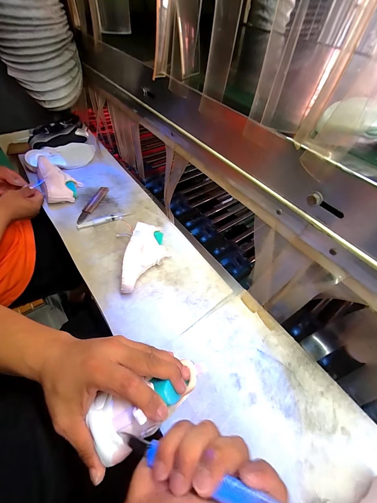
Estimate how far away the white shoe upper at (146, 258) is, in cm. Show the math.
Endpoints: (152, 225), (125, 293)
Real span ≈ 17.3 cm
Span in the image = √((152 − 125)² + (293 − 225)²) = 73 px
Focal length ≈ 220 px
Distance from the camera = focal length × real span ÷ span in the image = 220 × 17.3 ÷ 73 = 52.1 cm
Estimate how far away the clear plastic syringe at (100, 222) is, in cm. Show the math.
Endpoints: (76, 227), (129, 213)
Real span ≈ 15.3 cm
Span in the image = √((129 − 76)² + (227 − 213)²) = 55 px
Distance from the camera = focal length × real span ÷ span in the image = 220 × 15.3 ÷ 55 = 61.2 cm
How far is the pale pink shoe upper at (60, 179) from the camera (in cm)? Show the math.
Endpoints: (38, 156), (81, 187)
Real span ≈ 16.1 cm
Span in the image = √((81 − 38)² + (187 − 156)²) = 53 px
Distance from the camera = focal length × real span ÷ span in the image = 220 × 16.1 ÷ 53 = 66.8 cm
